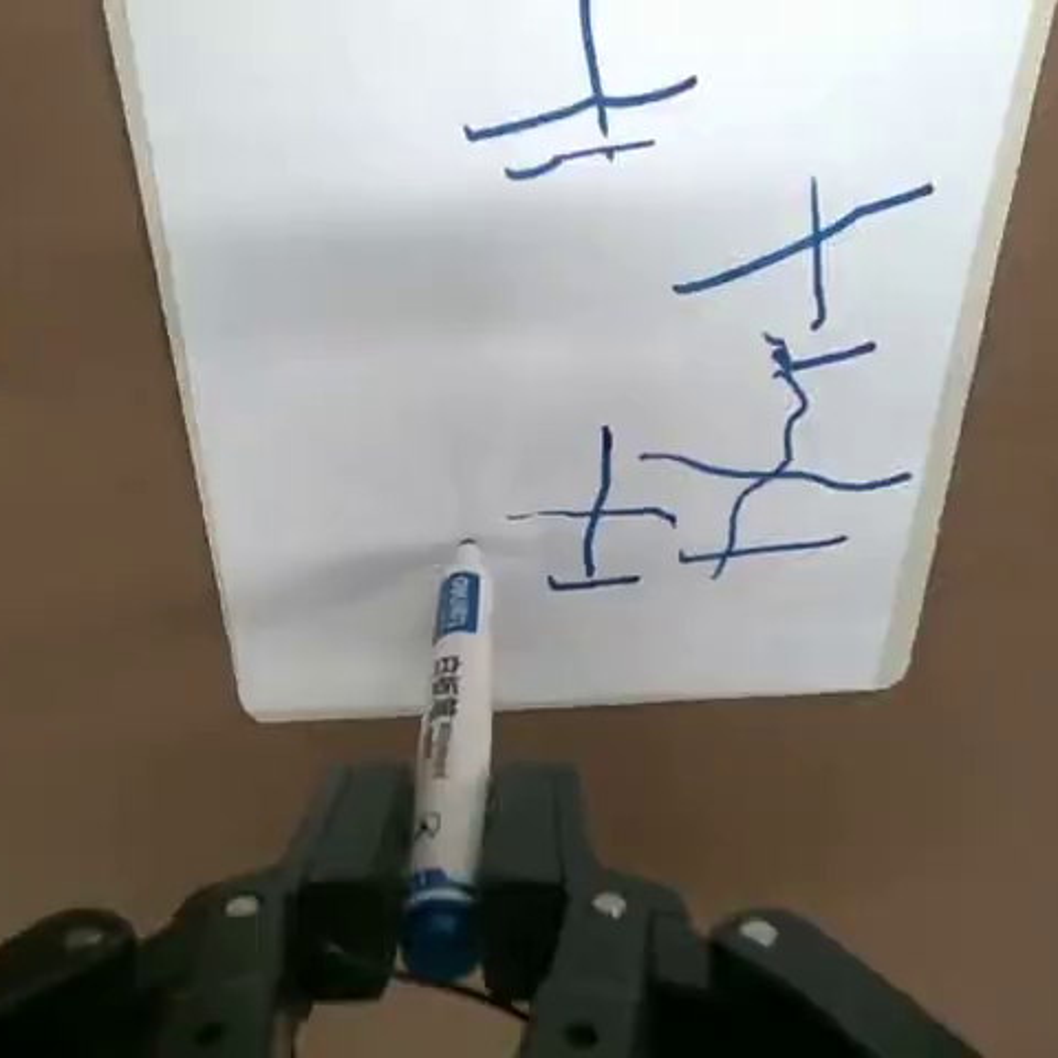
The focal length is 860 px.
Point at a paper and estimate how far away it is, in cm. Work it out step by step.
Location: (457, 265)
Endpoints: (175, 361), (975, 361)
Size in pixels = 975 - 175 = 800 px
True size ~ 22.1 cm
Distance from the camera = focal length * true size / size in pixels = 860 * 22.1 / 800 = 23.8 cm
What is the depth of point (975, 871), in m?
0.33
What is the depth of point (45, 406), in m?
0.23
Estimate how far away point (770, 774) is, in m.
0.30
